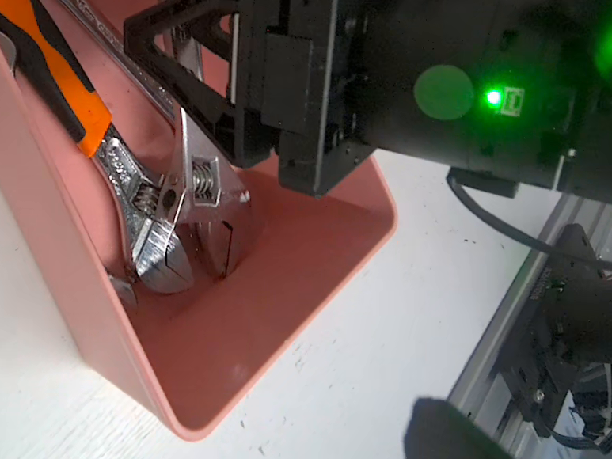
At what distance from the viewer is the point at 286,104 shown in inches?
6.63

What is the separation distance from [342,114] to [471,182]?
4.3cm

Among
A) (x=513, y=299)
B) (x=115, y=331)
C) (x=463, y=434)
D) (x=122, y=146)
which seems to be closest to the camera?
(x=463, y=434)

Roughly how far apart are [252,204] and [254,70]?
0.154 m

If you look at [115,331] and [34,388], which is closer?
[115,331]

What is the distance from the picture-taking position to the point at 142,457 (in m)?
0.270

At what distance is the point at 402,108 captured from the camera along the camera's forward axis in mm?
178

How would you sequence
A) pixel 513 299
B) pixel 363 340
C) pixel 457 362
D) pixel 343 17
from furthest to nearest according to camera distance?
pixel 513 299 → pixel 457 362 → pixel 363 340 → pixel 343 17

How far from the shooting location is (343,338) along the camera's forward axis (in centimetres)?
38.0

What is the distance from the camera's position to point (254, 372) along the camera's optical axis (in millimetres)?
215

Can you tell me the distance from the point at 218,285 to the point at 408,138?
15.2cm

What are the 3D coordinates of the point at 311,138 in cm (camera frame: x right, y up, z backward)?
(0.1, 2.7, -17.1)

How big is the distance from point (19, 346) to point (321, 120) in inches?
6.59

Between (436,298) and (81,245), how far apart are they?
0.328 meters

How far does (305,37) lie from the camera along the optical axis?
0.158 meters

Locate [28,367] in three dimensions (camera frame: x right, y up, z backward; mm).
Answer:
(-125, -60, -231)

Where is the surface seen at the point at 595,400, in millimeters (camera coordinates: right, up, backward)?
(222, -121, -544)

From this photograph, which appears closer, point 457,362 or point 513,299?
point 457,362

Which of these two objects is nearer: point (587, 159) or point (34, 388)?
point (587, 159)

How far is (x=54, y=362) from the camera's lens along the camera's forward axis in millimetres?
240

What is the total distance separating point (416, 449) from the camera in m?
0.111

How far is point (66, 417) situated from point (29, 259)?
0.229ft

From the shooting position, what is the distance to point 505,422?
49.3 cm
